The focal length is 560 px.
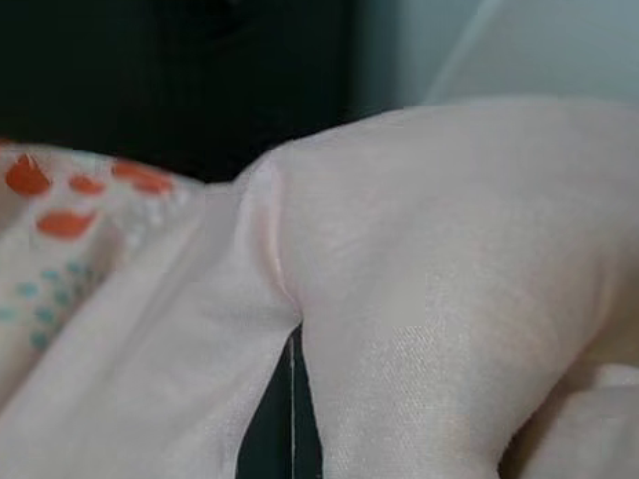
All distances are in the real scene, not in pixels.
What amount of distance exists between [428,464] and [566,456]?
1.9cm

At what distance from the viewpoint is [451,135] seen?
0.409 ft

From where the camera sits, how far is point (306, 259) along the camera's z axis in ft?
0.351

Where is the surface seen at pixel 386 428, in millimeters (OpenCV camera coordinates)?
(8, 22, 65)

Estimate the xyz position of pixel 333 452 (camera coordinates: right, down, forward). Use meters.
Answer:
(0.002, 0.026, 0.069)

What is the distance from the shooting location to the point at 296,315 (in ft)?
0.357

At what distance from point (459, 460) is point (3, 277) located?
0.620 ft

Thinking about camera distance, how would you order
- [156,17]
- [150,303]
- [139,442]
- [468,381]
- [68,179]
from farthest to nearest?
[156,17] > [68,179] > [150,303] > [139,442] > [468,381]

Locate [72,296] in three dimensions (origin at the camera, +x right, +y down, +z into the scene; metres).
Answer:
(-0.088, 0.020, 0.194)

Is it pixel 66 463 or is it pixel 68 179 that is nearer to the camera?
pixel 66 463

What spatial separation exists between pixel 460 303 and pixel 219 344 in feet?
0.218

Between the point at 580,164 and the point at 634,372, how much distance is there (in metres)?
0.045

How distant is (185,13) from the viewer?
465mm

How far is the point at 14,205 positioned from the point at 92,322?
0.278 ft

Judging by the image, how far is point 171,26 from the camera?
0.472 meters

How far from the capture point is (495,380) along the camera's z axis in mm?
65

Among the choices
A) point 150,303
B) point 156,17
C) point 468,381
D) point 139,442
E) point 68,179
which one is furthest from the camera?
point 156,17

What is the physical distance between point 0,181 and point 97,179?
3.8 cm

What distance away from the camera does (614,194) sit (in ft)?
0.326

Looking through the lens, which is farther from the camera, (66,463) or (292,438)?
(66,463)

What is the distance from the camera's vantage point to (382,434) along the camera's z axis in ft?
0.213

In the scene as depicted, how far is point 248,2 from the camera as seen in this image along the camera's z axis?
495 mm

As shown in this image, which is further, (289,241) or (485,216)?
(289,241)
